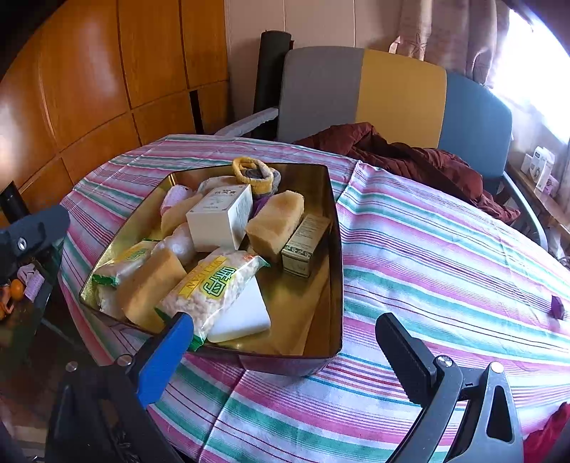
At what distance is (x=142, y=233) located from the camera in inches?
11.21

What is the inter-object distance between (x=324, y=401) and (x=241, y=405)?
70 millimetres

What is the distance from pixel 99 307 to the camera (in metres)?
0.18

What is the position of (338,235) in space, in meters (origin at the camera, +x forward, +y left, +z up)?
(0.205, -0.052, 0.013)

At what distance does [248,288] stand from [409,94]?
962mm

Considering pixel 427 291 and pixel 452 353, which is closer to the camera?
pixel 452 353

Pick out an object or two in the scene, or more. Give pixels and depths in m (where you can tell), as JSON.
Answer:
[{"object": "tin", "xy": [331, 249]}, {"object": "small green box", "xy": [305, 242], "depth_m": 0.230}, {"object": "white soap bar", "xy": [242, 313], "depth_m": 0.181}]

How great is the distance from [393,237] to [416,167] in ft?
1.06

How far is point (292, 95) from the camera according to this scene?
2.795 ft

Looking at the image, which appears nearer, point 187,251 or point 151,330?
point 151,330

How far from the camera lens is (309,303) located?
220mm

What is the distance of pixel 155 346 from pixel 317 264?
203mm

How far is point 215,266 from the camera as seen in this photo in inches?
7.32

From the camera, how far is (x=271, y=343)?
0.19 m

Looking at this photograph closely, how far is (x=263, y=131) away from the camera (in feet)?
3.31

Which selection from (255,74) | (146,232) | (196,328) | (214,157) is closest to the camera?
(196,328)

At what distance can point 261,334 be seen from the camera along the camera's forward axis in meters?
0.20

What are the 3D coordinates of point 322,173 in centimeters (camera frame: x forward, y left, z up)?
(31.4, -5.8, 11.5)
